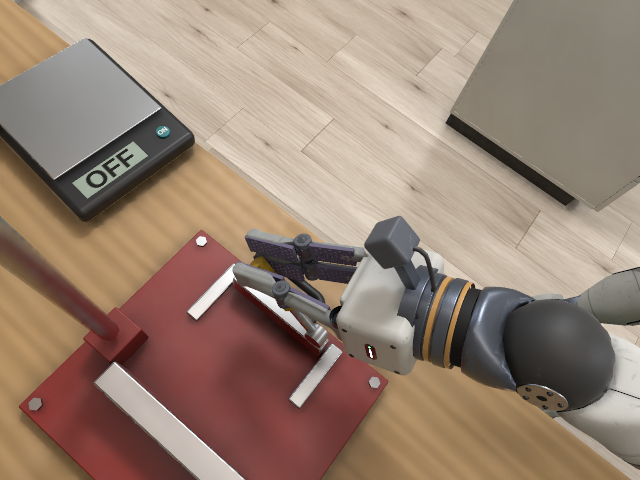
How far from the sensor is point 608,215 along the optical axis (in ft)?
5.673

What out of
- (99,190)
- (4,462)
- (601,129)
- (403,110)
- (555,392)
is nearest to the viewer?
(555,392)

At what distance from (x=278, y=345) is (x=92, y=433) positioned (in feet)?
0.615

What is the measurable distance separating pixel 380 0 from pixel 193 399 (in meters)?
1.968

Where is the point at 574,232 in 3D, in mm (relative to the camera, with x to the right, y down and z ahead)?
(882, -26, 1683)

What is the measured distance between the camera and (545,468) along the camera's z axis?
49.5 cm

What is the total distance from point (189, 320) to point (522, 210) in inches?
57.99

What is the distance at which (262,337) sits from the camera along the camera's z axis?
1.637 feet

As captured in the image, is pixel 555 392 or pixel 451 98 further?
pixel 451 98

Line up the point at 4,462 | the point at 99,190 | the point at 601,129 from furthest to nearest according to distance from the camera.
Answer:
the point at 601,129 → the point at 99,190 → the point at 4,462

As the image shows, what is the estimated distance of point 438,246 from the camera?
159.7cm

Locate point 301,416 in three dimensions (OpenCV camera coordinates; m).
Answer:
(-0.018, 0.172, 0.473)

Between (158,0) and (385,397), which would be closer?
(385,397)

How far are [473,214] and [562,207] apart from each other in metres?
0.339

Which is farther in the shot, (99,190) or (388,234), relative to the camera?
(99,190)

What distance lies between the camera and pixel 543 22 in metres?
1.287

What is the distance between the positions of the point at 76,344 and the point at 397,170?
135.8 cm

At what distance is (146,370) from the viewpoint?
1.550ft

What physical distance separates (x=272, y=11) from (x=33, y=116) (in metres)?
1.582

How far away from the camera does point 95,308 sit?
37.2 cm

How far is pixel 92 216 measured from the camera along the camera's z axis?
0.526m

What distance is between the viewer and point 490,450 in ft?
1.626

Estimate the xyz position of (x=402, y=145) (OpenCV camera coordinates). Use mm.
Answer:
(296, -339, 1741)
